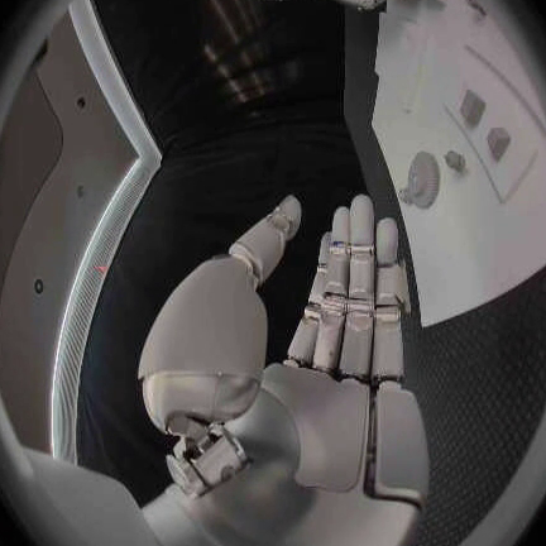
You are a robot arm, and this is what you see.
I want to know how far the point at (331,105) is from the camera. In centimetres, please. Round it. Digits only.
89
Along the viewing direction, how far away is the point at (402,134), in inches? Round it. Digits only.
7
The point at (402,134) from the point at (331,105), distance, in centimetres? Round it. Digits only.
101
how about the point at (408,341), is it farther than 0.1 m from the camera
Yep.
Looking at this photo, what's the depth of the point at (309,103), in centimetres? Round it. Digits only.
92
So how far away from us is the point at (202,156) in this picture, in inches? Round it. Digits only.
46
